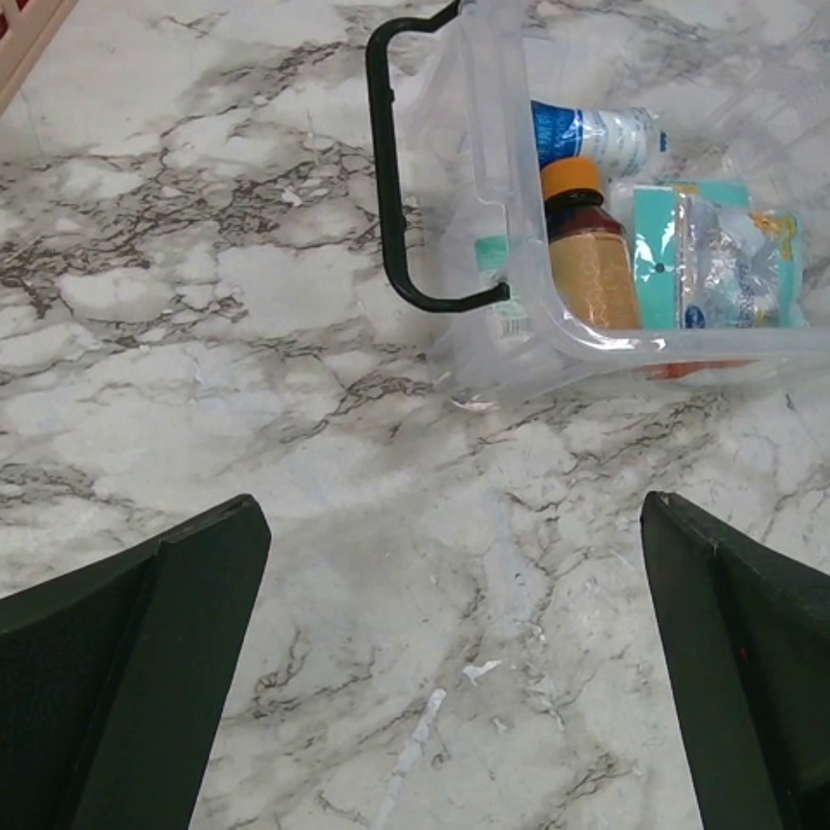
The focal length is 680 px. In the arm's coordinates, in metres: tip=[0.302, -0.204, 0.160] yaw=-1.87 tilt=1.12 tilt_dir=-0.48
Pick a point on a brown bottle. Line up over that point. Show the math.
Brown bottle: at (592, 268)
Going straight down, the gripper lands at: (345, 539)
Offset right in the picture ≈ 0.095 m
Offset up in the picture ≈ 0.115 m
Picture right, in the arm's axes = (cos(yaw), sin(yaw)) = (cos(-1.87), sin(-1.87)) = (-0.295, -0.956)
Picture up, in the arm's axes = (-sin(yaw), cos(yaw)) = (0.956, -0.295)
Move = offset right * picture right + offset up * picture up = 0.095 * (-0.295, -0.956) + 0.115 * (0.956, -0.295) = (0.082, -0.125) m
New position = tip + move = (0.302, -0.204) + (0.082, -0.125) = (0.384, -0.329) m
Length of the move = sqrt(0.082^2 + (-0.125)^2) = 0.149 m
Lined up before moving (within 0.02 m)? 0.149 >= 0.02, so no
